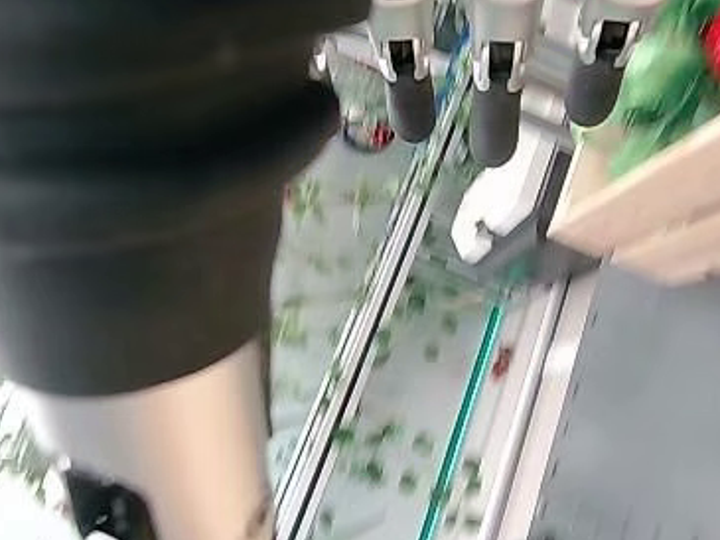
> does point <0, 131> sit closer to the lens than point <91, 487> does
Yep
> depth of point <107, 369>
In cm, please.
7.0
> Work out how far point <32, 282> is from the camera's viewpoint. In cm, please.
6.4
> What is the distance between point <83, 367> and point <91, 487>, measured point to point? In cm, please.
2.1
